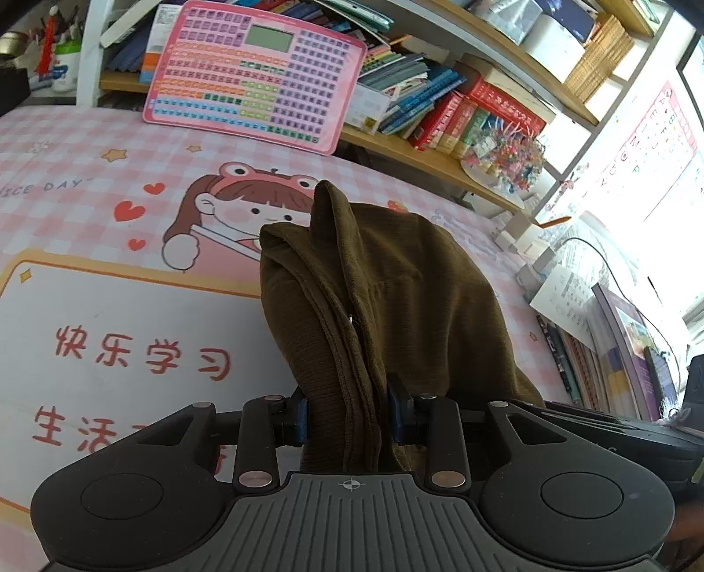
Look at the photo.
Query: I need the depth offset of the spot at pixel (252, 166) relative to the spot at pixel (510, 438), please.
Result: About 12 inches
Query: depth from camera for the spot at pixel (255, 368)
Result: About 9 inches
Query: Could you estimate how far the spot at pixel (335, 342) is from the camera?
Result: About 5 inches
Query: I'm trying to figure out if the spot at pixel (94, 372) or the spot at pixel (244, 89) is closer to the camera. Which?
Result: The spot at pixel (94, 372)
Query: Could you estimate how far the spot at pixel (526, 368) is from the camera?
Result: About 14 inches
